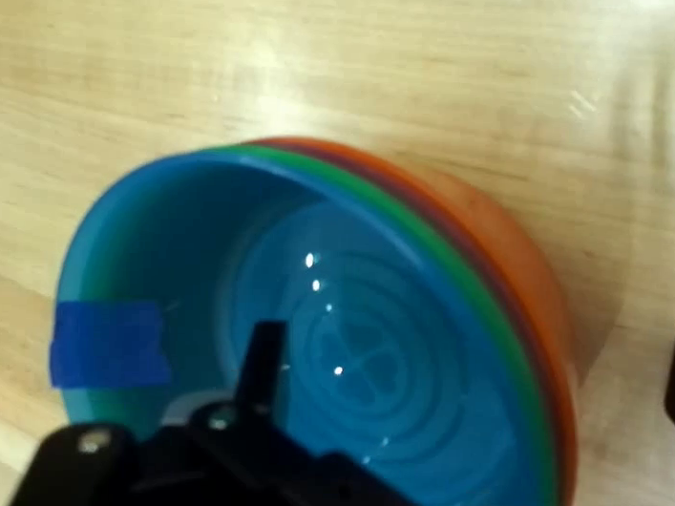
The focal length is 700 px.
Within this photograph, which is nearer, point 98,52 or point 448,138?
point 448,138

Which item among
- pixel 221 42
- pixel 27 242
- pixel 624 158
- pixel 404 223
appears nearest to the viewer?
pixel 404 223

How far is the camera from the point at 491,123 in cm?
17.1

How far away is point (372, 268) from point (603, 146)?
65 mm

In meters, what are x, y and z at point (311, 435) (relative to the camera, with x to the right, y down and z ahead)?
(-0.008, 0.055, 0.208)

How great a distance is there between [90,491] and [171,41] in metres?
0.160

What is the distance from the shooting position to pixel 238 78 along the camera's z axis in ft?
0.685

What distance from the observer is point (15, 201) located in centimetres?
28.9

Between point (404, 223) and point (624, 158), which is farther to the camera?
point (624, 158)

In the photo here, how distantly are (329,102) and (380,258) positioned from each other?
4.6 cm

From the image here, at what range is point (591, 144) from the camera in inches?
6.26

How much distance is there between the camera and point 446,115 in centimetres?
17.6

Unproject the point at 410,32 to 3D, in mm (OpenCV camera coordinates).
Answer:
(18, -55, 176)

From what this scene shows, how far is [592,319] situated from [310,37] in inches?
4.10

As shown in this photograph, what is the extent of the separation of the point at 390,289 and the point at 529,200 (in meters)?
0.043

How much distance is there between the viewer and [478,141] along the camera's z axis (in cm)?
17.4

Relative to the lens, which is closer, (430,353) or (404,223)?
(404,223)

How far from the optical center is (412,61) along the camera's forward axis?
0.582 feet

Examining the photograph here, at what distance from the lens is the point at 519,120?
0.167 metres

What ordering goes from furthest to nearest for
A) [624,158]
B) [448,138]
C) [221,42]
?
[221,42] > [448,138] > [624,158]

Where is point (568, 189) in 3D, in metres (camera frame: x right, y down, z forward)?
(0.055, -0.015, 0.165)

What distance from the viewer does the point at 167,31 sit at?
0.718ft

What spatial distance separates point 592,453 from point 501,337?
74 mm
